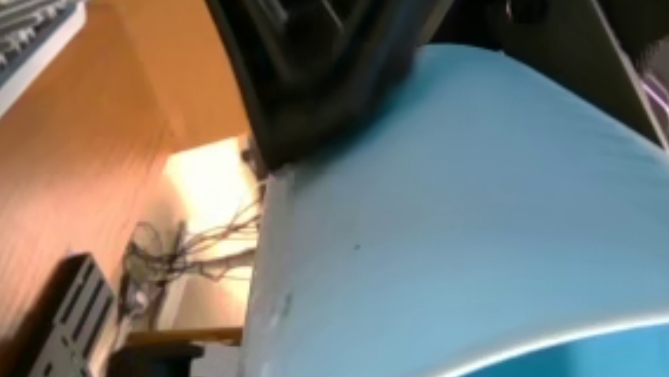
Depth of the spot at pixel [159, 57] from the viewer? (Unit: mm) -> 963 mm
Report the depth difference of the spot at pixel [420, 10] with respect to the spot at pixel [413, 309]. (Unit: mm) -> 40 mm
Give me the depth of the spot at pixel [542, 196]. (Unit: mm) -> 86 mm
